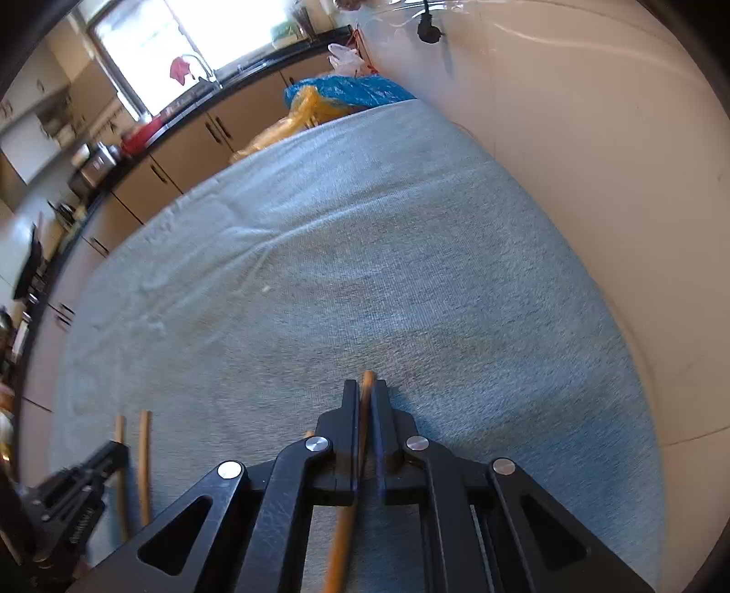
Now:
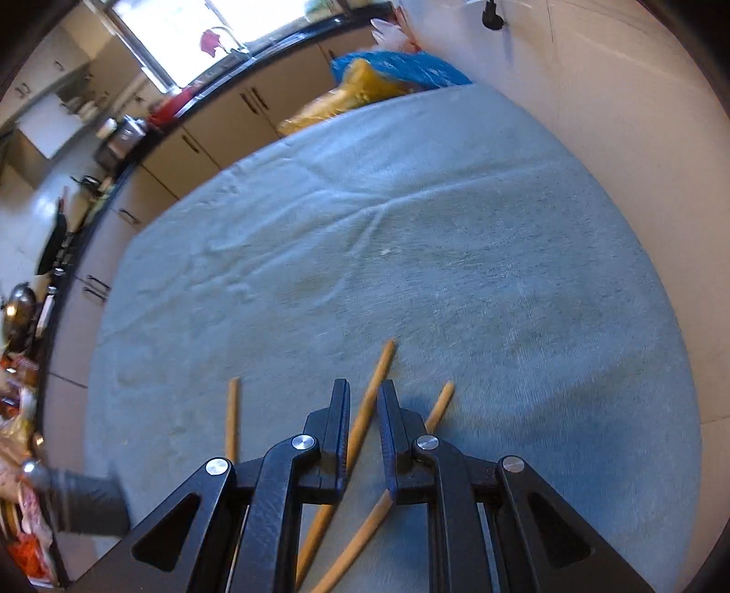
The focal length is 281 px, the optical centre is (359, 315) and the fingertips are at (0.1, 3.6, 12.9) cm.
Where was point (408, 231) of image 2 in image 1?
[289, 265]
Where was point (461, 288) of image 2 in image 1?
[330, 324]
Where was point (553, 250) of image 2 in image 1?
[445, 271]
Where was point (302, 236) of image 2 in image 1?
[206, 276]
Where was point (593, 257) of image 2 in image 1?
[500, 274]
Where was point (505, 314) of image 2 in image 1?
[374, 351]
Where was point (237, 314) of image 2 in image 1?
[153, 351]
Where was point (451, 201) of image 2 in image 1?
[336, 229]
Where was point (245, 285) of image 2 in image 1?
[161, 323]
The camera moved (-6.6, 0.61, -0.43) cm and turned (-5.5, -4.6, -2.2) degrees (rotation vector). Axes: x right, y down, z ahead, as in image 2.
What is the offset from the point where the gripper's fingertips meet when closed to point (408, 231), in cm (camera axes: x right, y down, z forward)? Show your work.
In image 1: (289, 265)
Lens distortion: small
Corrected for the turn = (289, 265) rotated by (5.5, 4.6, 2.2) degrees = (314, 235)
Parallax in x = 314 - 408 = -94 px
Pixels from centre = 314 - 359 = -45 px
Depth = (focal length · move right - pixels from centre · move ahead) / parallax = (281 · (-6.6) - (-45) · (-0.43)) / (-94) = (-1854.6 - 19.35) / (-94) = -1873.95 / (-94) = 19.9 cm
Right of the camera ≈ 3.6 cm
Down from the camera ≈ -6.3 cm
Offset = (right, down, depth) - fingertips = (3.6, -6.3, 19.9) - (0.1, 3.6, 12.9) = (3.5, -9.9, 7.0) cm
Between the fingers? no
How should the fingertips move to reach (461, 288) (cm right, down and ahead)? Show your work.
In image 1: (330, 324)
Lens distortion: small
Corrected for the turn = (330, 324) rotated by (5.5, 4.6, 2.2) degrees = (353, 296)
Parallax in x = 353 - 461 = -108 px
Pixels from centre = 353 - 359 = -6 px
Depth = (focal length · move right - pixels from centre · move ahead) / parallax = (281 · (-6.6) - (-6) · (-0.43)) / (-108) = (-1854.6 - 2.58) / (-108) = -1857.18 / (-108) = 17.2 cm
Right of the camera ≈ 6.6 cm
Down from the camera ≈ -1.7 cm
Offset = (right, down, depth) - fingertips = (6.6, -1.7, 17.2) - (0.1, 3.6, 12.9) = (6.5, -5.3, 4.3) cm
Between the fingers? no
